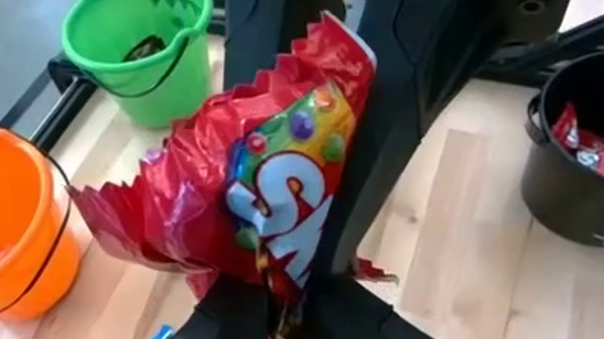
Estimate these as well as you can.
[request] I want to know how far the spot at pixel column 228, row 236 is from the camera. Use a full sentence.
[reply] The camera sees the spot at pixel column 228, row 236 at a depth of 8.0 cm.
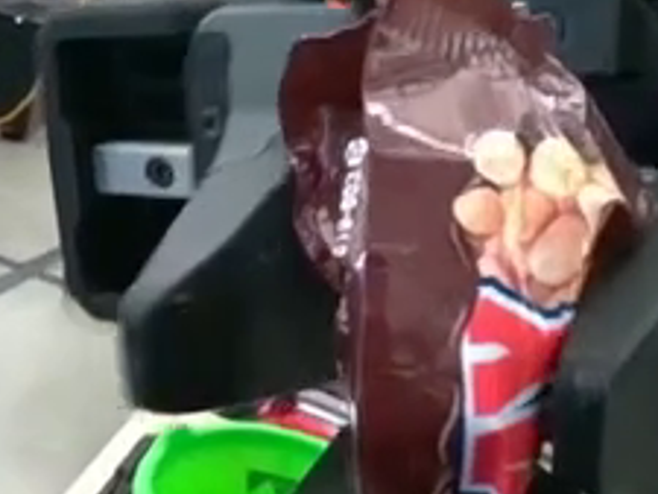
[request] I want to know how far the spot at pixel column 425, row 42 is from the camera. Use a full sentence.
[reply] The camera sees the spot at pixel column 425, row 42 at a depth of 8.8 cm.
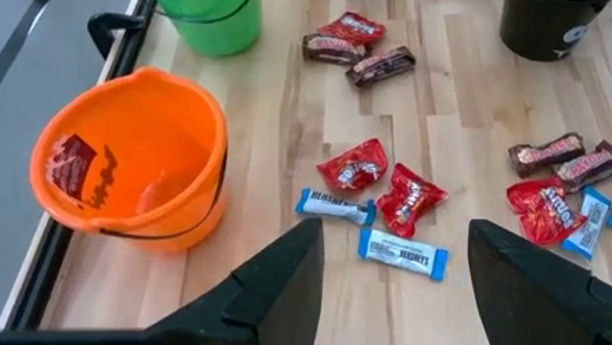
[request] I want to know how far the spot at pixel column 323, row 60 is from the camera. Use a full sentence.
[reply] The camera sees the spot at pixel column 323, row 60 at a depth of 63.2 cm.
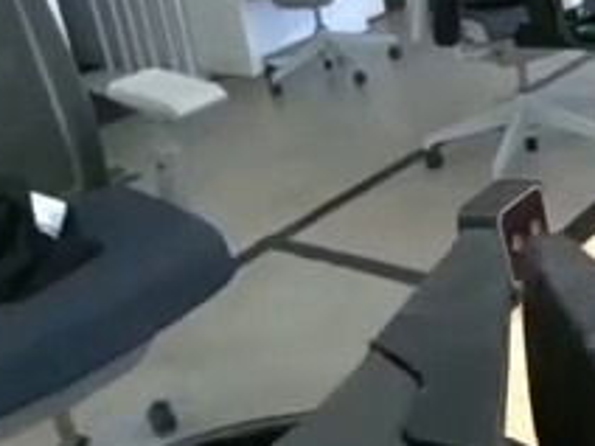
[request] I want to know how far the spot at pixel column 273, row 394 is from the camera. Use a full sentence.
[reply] The camera sees the spot at pixel column 273, row 394 at a depth of 194.6 cm.
